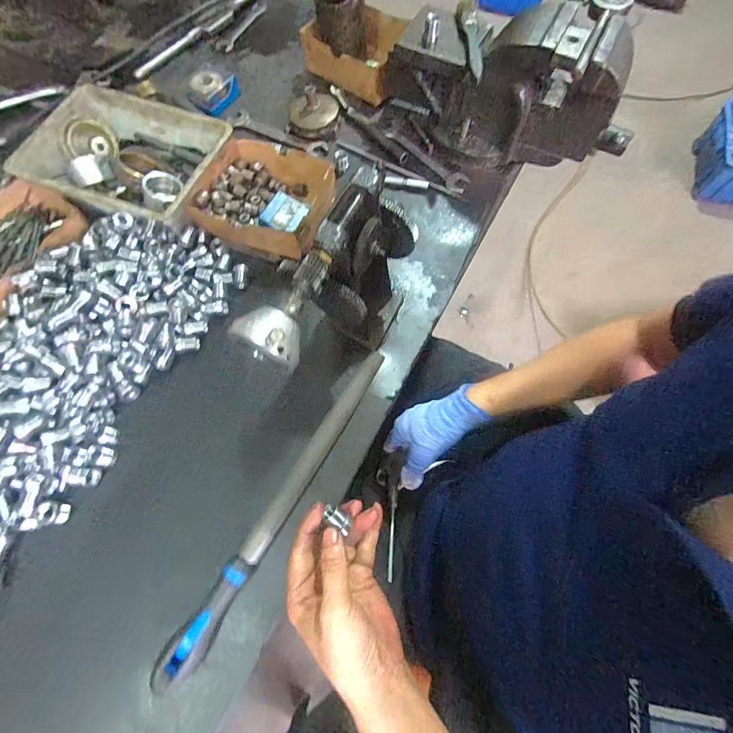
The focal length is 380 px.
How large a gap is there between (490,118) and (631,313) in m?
0.897

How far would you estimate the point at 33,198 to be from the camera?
0.518 m

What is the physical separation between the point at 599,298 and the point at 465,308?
1.370 feet

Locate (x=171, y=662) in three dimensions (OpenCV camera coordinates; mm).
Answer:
(-166, 252, 320)

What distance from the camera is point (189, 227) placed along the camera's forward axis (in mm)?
488

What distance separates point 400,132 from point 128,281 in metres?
0.447

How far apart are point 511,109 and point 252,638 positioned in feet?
2.222

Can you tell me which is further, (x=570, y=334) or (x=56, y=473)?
(x=570, y=334)

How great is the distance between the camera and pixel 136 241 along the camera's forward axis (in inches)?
18.64

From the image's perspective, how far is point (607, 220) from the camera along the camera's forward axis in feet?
4.029

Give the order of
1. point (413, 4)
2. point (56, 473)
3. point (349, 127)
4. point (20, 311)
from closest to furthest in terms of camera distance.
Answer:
point (56, 473) < point (20, 311) < point (349, 127) < point (413, 4)

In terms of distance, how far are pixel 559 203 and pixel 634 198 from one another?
0.933 feet

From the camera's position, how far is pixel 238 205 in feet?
1.663

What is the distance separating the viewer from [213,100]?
600 millimetres

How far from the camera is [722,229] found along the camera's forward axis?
1.211 meters

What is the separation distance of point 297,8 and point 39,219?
633 millimetres

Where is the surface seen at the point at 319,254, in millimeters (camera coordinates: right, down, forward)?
(-37, -88, 293)

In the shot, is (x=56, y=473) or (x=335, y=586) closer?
(x=335, y=586)

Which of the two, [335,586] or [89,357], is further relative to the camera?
[89,357]

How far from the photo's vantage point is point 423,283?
481 mm

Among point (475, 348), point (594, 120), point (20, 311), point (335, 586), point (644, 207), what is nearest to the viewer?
point (335, 586)

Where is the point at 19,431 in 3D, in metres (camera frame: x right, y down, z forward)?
(-0.335, 0.063, 0.364)

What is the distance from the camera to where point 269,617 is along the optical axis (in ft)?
1.178
